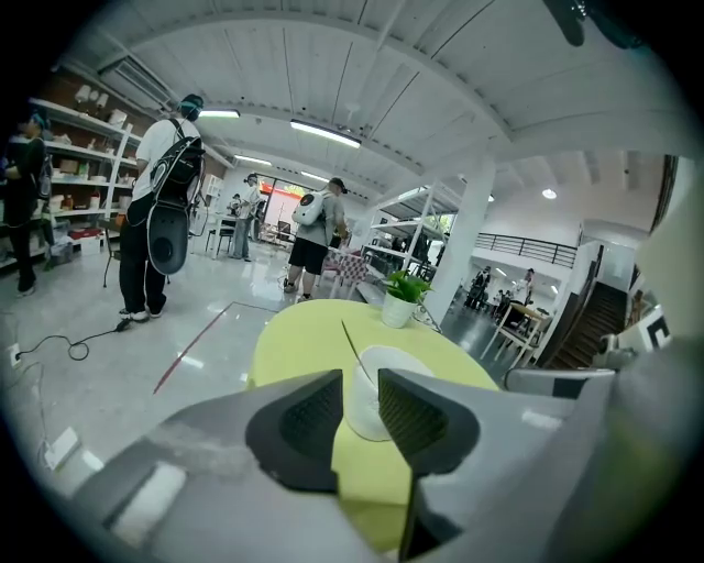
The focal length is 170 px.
Q1. How far apart are the spot at 279,234 and the cup located at 385,357 in real space, point to point? Answer in a sentence.
A1. The Euclidean distance from the spot at 279,234 to the cup located at 385,357 measures 474.3 centimetres.

Q2. How far apart are the spot at 296,351 and the spot at 447,151 in real space, point to point? Answer in a sentence.
A2. The Euclidean distance from the spot at 296,351 to the spot at 447,151 measures 296.0 centimetres.

Q3. How far apart are the spot at 252,297 and the spot at 369,331 in real space, point to point? Answer in a sentence.
A3. The Euclidean distance from the spot at 252,297 to the spot at 369,331 measures 170.1 centimetres.

Q4. How far apart are the spot at 383,139 and the spot at 370,422 in real space, point to point? Answer in a sentence.
A4. The Euclidean distance from the spot at 383,139 to the spot at 370,422 measures 318.9 centimetres.

Q5. How much further from the lens than the cup located at 385,357 is the spot at 447,151? Answer in a sentence.
A5. The distance from the camera to the spot at 447,151 minus the distance to the cup located at 385,357 comes out to 164.2 centimetres.

